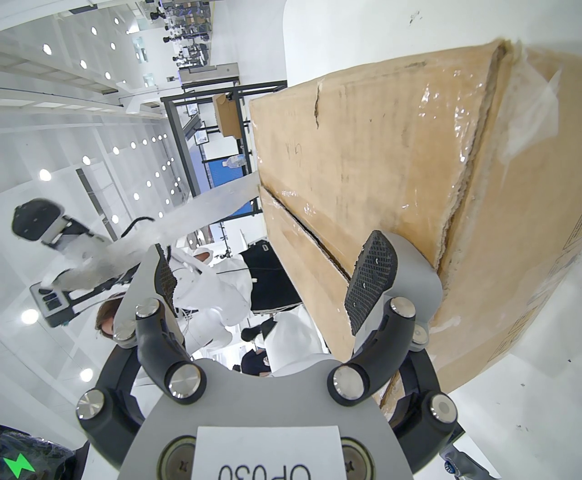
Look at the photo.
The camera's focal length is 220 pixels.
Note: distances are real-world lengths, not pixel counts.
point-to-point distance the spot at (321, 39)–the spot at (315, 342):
1740 millimeters
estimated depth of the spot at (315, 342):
1632 millimeters
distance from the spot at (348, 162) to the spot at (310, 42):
390 millimeters
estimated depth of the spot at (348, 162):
117 millimeters
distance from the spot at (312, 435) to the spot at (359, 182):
106 millimeters
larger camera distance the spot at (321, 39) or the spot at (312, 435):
The spot at (321, 39)
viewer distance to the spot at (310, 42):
365 millimeters
